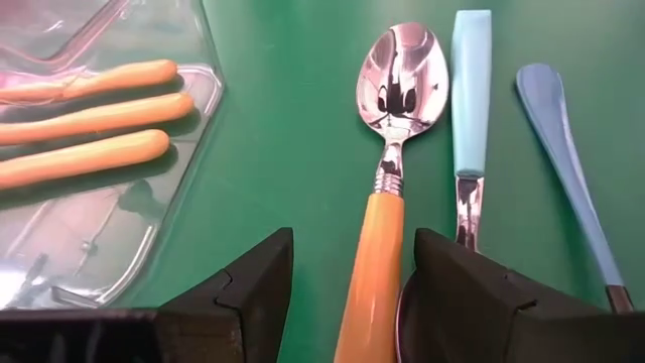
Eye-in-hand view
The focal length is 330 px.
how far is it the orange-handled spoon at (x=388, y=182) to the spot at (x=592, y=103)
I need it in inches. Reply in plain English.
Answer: Straight-line distance, the orange-handled spoon at (x=388, y=182) to the spot at (x=592, y=103): 4.2 inches.
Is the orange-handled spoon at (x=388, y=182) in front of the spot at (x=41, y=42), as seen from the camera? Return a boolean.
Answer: True
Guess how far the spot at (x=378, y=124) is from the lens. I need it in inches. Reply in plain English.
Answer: The distance from the camera to the spot at (x=378, y=124) is 5.7 inches.
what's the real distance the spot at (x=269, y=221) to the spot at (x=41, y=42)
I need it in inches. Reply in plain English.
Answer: The direct distance between the spot at (x=269, y=221) and the spot at (x=41, y=42) works out to 9.3 inches.
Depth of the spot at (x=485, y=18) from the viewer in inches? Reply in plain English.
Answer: The spot at (x=485, y=18) is at a depth of 6.1 inches.
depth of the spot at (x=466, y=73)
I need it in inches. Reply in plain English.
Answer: The camera sees the spot at (x=466, y=73) at a depth of 5.6 inches.
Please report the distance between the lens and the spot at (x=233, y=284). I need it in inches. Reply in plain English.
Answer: The depth of the spot at (x=233, y=284) is 2.6 inches.
